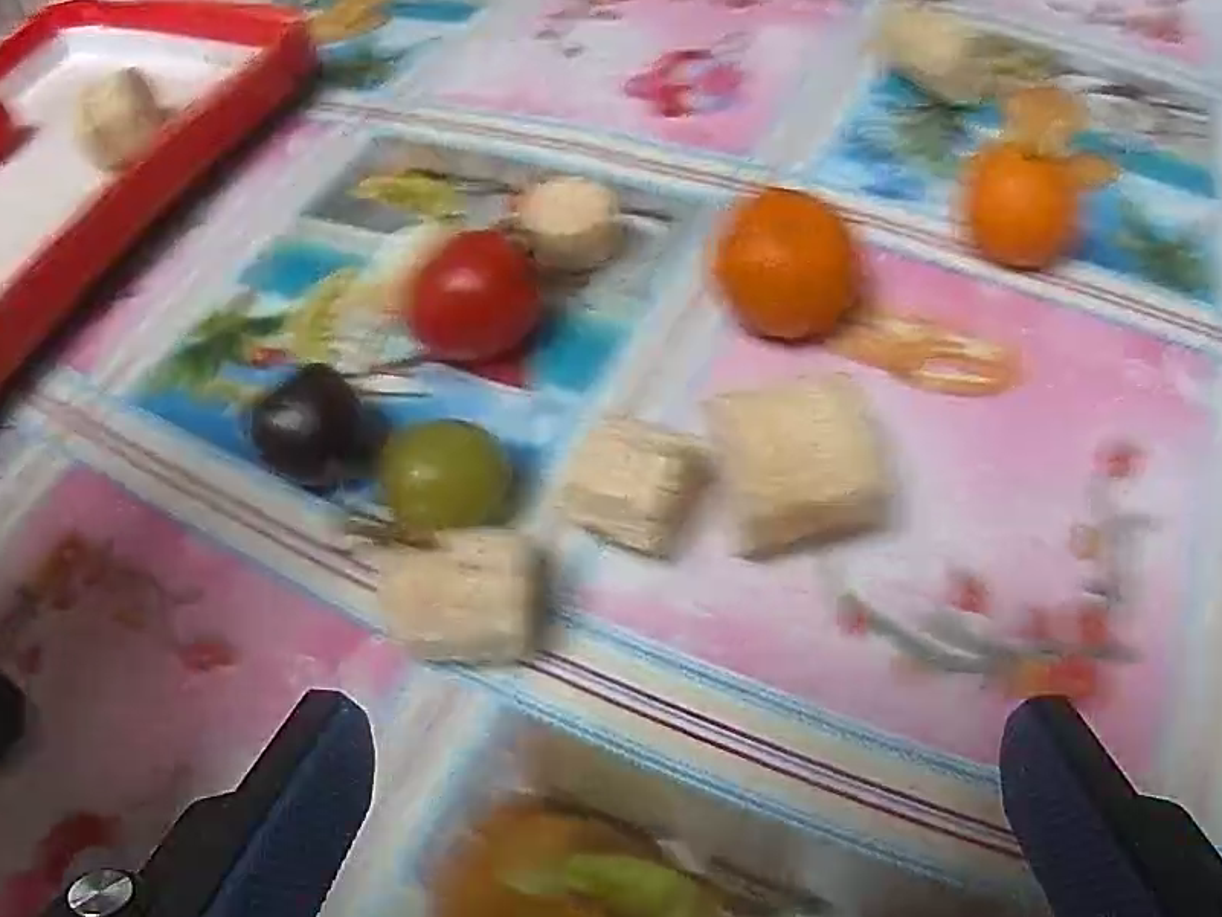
Question: Suppose you trimmed away the right half of the picture. Would most of the beige cut chunk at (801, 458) remain? Return JSON.
Answer: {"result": "no"}

Question: If the beige cut chunk started tipping sideways toward the red tomato at (478, 301), which side of the beige cut chunk, left or right as the camera sees it, would need a brace? Return JSON.
Answer: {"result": "left"}

Question: Sorting the beige cut chunk and the red tomato at (478, 301) by pixel row counted from the top, largest first, which ends up first in the list: the beige cut chunk or the red tomato at (478, 301)? Return JSON.
Answer: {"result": "the beige cut chunk"}

